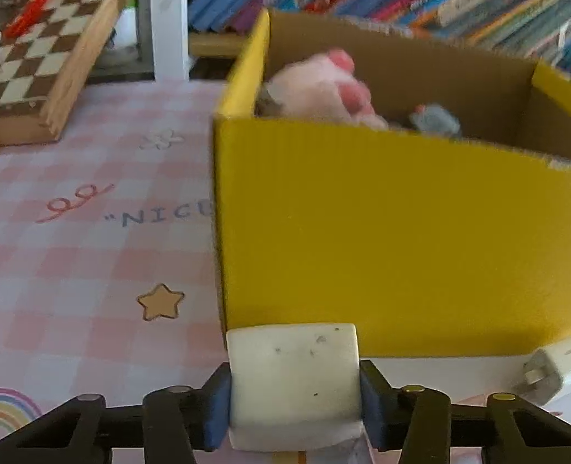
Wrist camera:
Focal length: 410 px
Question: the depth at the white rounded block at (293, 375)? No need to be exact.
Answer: ~14 cm

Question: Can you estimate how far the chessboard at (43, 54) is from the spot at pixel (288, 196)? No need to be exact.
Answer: ~37 cm

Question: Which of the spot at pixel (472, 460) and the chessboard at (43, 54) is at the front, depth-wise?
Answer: The spot at pixel (472, 460)

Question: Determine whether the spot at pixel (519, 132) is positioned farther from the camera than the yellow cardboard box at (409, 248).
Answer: Yes

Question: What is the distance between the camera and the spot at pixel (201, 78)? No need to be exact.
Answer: ~51 cm

